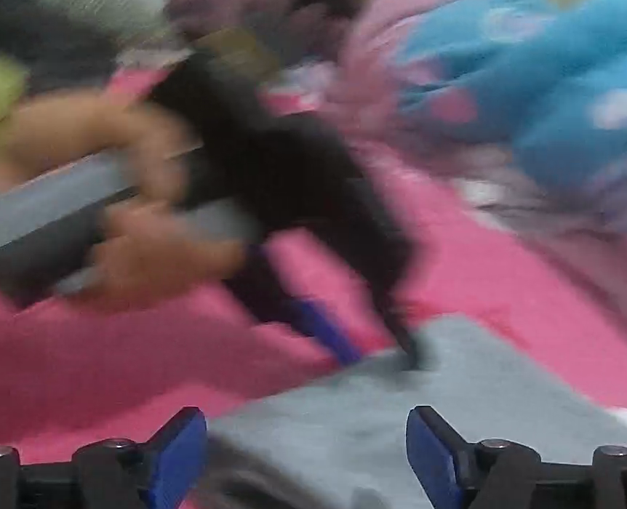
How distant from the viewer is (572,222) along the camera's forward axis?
57.2 cm

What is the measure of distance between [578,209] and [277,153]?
452 mm

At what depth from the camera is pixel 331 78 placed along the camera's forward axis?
3.414 ft

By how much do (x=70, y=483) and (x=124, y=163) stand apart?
0.157m

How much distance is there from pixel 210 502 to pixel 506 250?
446 mm

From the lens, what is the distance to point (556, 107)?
22.51 inches

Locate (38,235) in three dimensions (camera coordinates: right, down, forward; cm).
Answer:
(-10.0, -0.8, 18.0)

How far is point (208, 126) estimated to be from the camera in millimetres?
244

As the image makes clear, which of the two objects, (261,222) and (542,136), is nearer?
(261,222)

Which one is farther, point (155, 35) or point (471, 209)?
point (155, 35)

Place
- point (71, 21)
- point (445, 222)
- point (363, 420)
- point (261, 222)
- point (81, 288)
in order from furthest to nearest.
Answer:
point (71, 21) > point (445, 222) > point (261, 222) > point (363, 420) > point (81, 288)

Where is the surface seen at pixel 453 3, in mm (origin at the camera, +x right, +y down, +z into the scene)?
(230, -416, 804)

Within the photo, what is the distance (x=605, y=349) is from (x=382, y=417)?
280mm

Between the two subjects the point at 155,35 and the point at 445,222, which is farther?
the point at 155,35

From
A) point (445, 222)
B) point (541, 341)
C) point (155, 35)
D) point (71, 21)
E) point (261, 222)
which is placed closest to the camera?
point (261, 222)

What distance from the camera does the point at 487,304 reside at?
1.411ft

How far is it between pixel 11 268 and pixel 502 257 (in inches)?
18.46

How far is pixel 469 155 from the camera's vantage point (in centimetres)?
74.2

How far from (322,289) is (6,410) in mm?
228

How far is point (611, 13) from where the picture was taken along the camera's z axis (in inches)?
22.37

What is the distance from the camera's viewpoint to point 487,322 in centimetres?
40.3

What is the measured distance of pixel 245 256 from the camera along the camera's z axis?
27.1 centimetres

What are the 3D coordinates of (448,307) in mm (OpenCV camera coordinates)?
(103, 40, 403)
